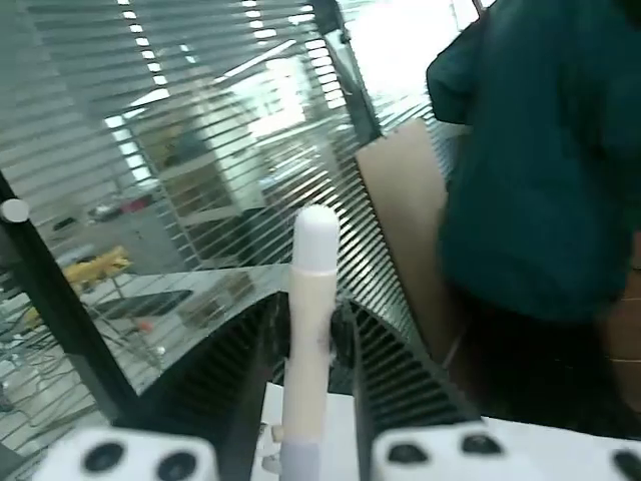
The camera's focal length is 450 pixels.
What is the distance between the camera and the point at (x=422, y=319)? About 1562 millimetres
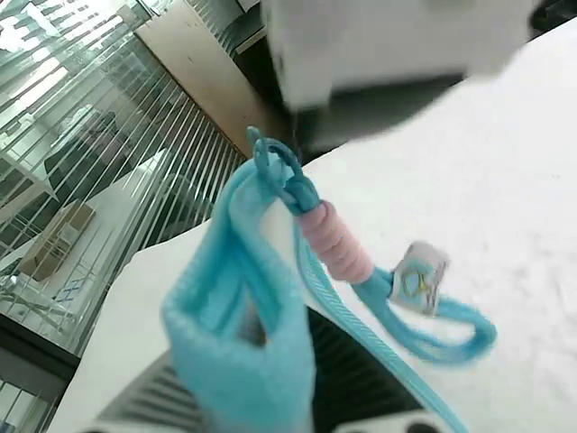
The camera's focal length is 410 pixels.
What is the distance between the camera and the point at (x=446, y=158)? About 323 millimetres
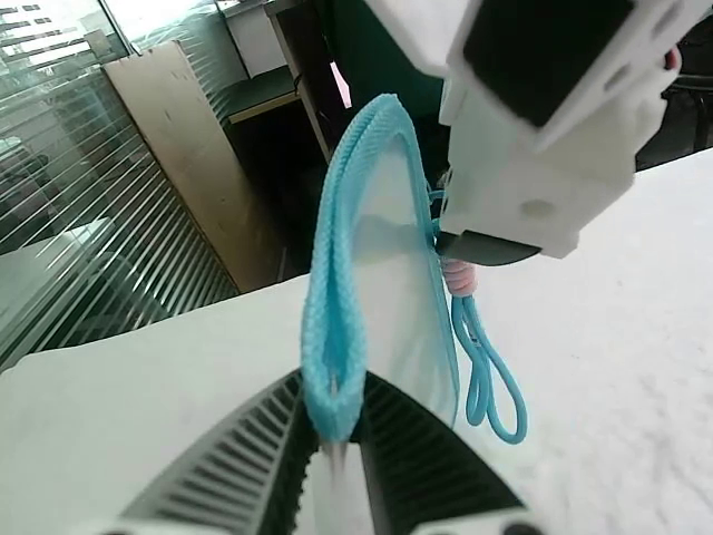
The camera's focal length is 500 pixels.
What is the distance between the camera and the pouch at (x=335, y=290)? About 122 millimetres
